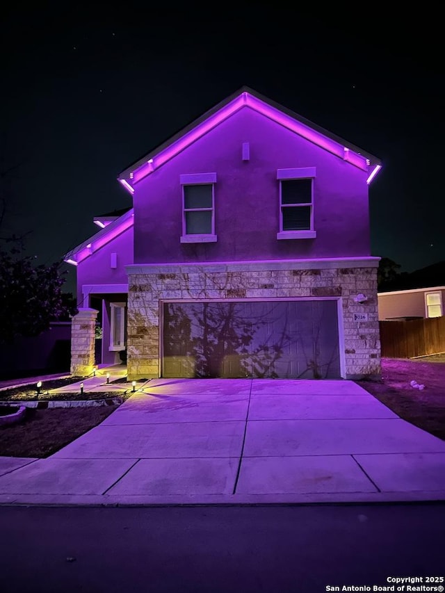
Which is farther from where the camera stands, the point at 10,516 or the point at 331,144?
the point at 331,144

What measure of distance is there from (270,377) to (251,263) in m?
3.42

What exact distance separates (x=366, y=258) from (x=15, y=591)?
10.9 metres

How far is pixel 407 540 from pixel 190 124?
38.5 ft

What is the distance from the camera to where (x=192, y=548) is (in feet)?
12.2

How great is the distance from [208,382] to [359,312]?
4748mm

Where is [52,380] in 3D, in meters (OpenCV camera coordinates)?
(-5.54, 2.74, 13.45)

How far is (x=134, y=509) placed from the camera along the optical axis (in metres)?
4.66

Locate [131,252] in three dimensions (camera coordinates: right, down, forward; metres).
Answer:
(-3.50, -1.70, 15.79)

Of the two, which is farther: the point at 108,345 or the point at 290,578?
the point at 108,345

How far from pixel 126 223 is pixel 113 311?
3.93 m

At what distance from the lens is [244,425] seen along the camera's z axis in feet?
25.6

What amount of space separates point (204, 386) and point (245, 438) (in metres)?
4.29

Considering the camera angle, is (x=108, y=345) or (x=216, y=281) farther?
(x=108, y=345)

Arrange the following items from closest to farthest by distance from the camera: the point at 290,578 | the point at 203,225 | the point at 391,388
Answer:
the point at 290,578 < the point at 391,388 < the point at 203,225

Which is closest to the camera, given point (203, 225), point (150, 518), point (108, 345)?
point (150, 518)

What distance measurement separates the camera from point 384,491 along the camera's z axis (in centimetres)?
478

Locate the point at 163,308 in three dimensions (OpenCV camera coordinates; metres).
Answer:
(-1.84, 0.37, 12.74)

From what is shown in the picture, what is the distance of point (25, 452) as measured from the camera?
6789mm

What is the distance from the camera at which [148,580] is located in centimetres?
327

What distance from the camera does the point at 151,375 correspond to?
12.4 meters

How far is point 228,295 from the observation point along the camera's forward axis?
12.3m

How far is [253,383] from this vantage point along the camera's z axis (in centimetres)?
1148
